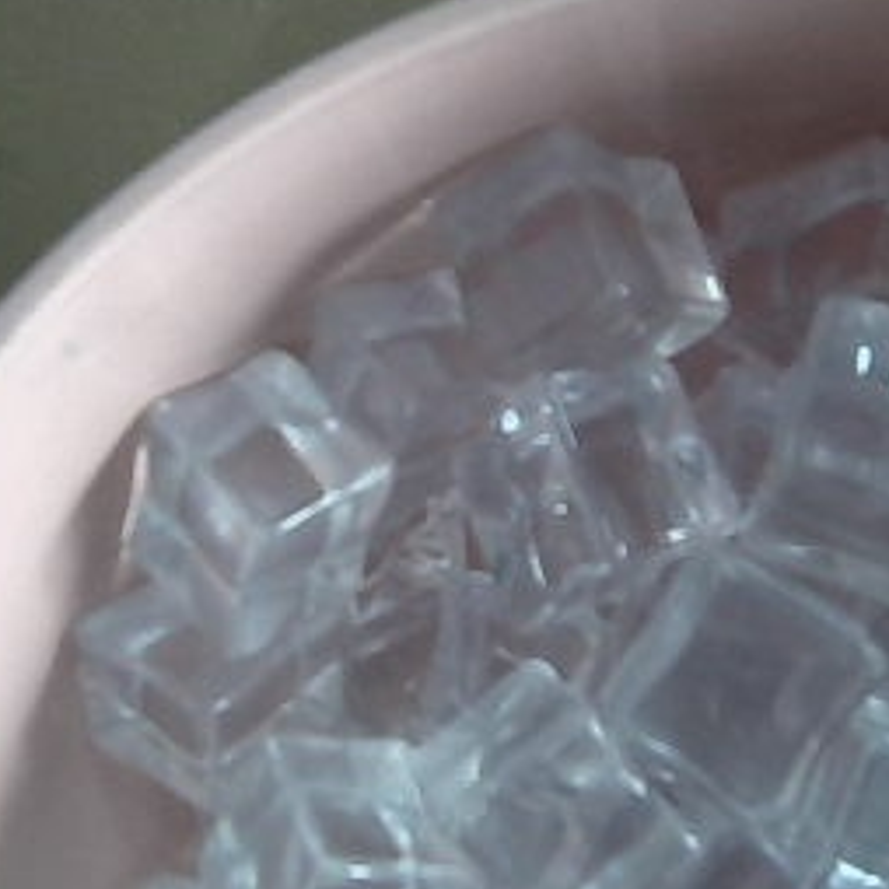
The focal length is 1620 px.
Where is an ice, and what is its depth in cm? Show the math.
Position in the image: (267, 491)
Edge pixels: (155, 404), (348, 597)
Apparent size = √((348 − 155)² + (597 − 404)²) = 273 px
Physical size ≈ 3.1 cm
Distance from the camera = focal length × physical size ÷ apparent size = 1620 × 3.1 ÷ 273 = 18.4 cm
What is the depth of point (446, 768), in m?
0.177
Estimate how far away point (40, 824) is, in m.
0.189
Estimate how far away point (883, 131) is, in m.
0.174
